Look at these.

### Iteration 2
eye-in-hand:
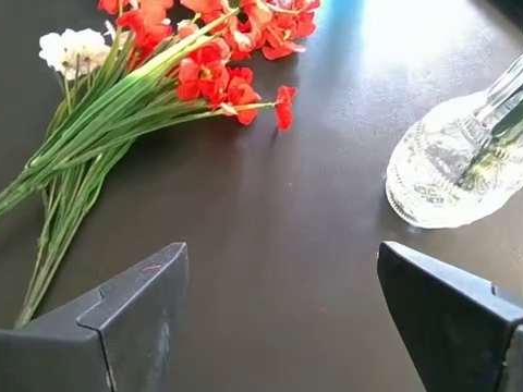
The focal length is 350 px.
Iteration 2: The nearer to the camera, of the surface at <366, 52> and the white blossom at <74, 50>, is the white blossom at <74, 50>.
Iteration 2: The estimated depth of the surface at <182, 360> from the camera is 188 mm.

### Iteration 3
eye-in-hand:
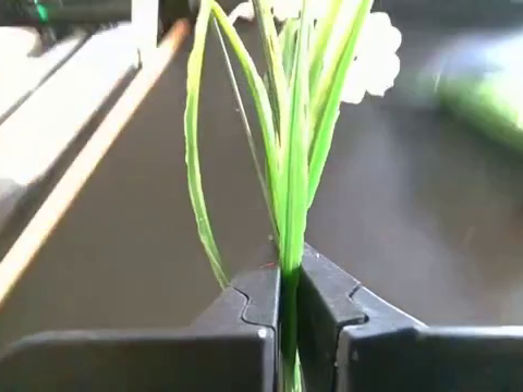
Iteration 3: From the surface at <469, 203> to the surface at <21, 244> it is 290 mm.
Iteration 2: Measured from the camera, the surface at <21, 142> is 235 mm away.
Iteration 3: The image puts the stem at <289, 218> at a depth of 97 mm.
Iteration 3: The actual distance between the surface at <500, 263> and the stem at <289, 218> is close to 158 mm.
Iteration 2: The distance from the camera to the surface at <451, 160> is 202 mm.
